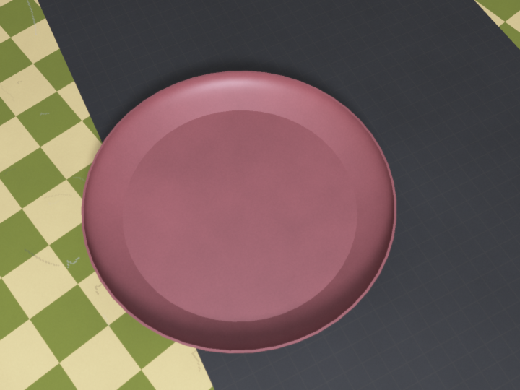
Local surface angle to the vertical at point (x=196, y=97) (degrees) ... 57
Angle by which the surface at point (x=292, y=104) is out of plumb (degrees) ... 62
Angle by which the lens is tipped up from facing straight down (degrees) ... 27
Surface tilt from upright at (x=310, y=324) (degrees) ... 54
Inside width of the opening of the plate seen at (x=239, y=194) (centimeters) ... 14
